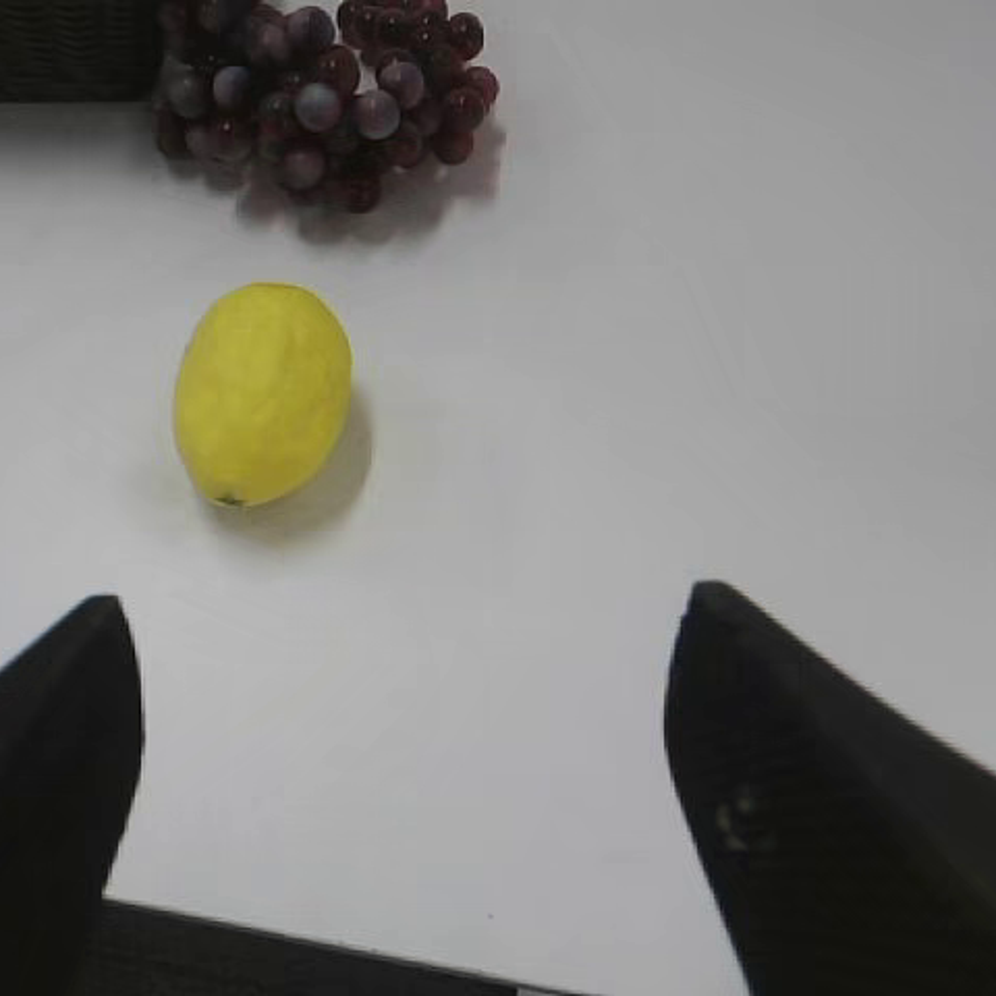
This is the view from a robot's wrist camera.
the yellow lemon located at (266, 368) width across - 6 cm
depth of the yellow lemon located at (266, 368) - 32 cm
